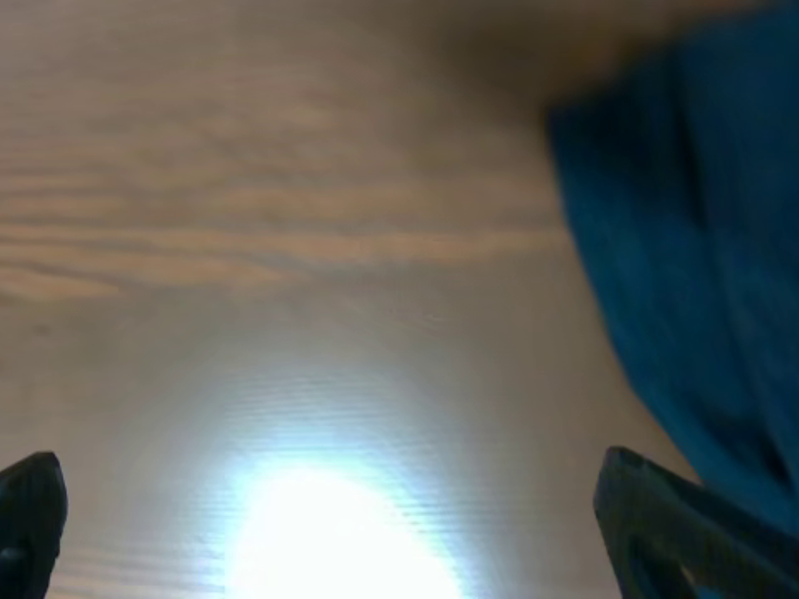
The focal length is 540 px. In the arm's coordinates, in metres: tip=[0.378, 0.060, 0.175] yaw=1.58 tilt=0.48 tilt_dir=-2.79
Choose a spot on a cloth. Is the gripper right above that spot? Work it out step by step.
Cloth: pixel (709, 152)
Where the gripper would land: (389, 374)
Gap right in the image ≈ 0.143 m
Gap up in the image ≈ 0.105 m
Image right, in the arm's axes = (cos(yaw), sin(yaw)) = (cos(1.58), sin(1.58)) = (-0.009, 1.000)
Image up, in the arm's axes = (-sin(yaw), cos(yaw)) = (-1.000, -0.009)
Move = gap right × image right + gap up × image up = 0.143 × (-0.009, 1.000) + 0.105 × (-1.000, -0.009) = (-0.106, 0.142) m
Target = tip + move = (0.378, 0.060) + (-0.106, 0.142) = (0.272, 0.202) m
Distance to move = √((-0.106)² + 0.142²) = 0.177 m
Lined up (within 0.02 m)? 0.177 ≥ 0.02, so no
